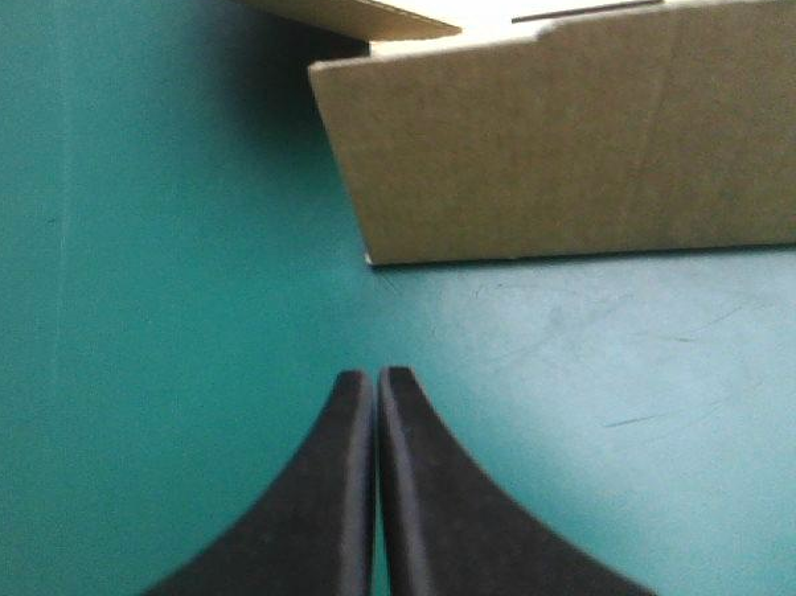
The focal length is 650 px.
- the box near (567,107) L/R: right
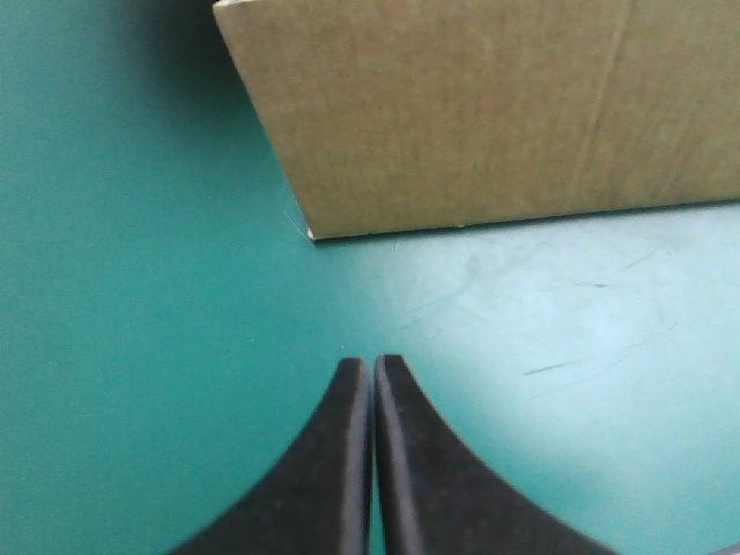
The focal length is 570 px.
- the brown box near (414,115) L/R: right
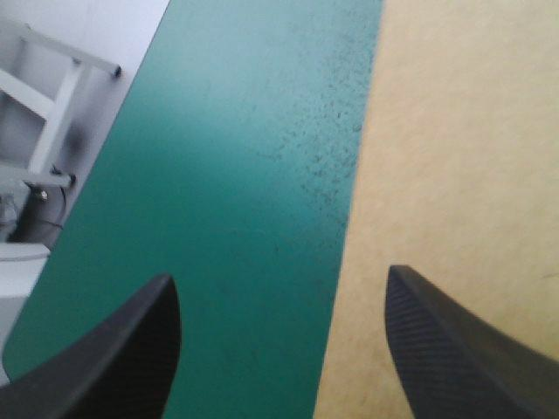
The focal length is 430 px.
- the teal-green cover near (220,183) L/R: left
